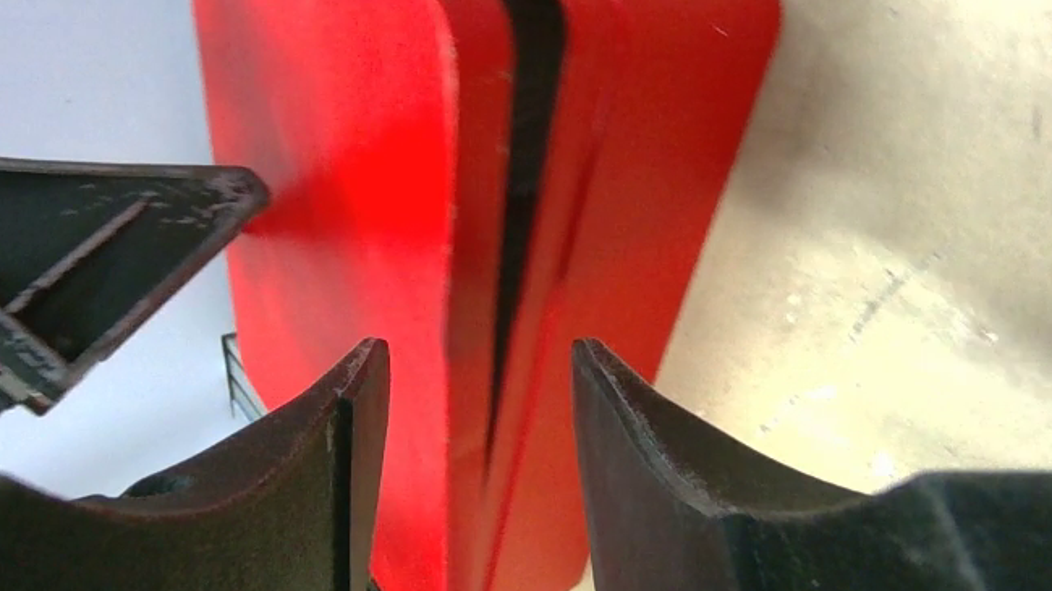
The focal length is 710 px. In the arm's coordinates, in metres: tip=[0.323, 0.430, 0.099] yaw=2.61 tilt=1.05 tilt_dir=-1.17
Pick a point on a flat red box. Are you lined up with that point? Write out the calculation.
Flat red box: at (339, 125)
Where the gripper would land, going straight down: (718, 275)
Offset right in the image ~ -0.051 m
Offset up in the image ~ 0.042 m
Image right, in the arm's axes = (cos(yaw), sin(yaw)) = (cos(2.61), sin(2.61)) = (-0.862, 0.507)
Image up, in the arm's axes = (-sin(yaw), cos(yaw)) = (-0.507, -0.862)
Move = offset right * image right + offset up * image up = -0.051 * (-0.862, 0.507) + 0.042 * (-0.507, -0.862) = (0.023, -0.062) m
Target = tip + move = (0.323, 0.430) + (0.023, -0.062) = (0.346, 0.368) m
Distance to move = sqrt(0.023**2 + (-0.062)**2) = 0.066 m
Lined up (within 0.02 m)? 0.066 >= 0.02, so no
